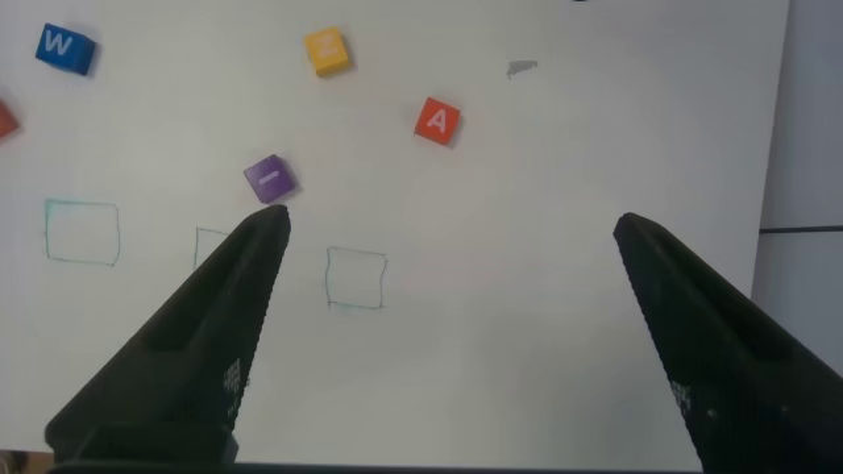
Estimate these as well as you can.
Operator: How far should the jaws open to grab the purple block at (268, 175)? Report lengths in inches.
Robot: 1.2 in.
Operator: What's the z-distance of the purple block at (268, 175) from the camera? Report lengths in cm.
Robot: 34.6 cm.
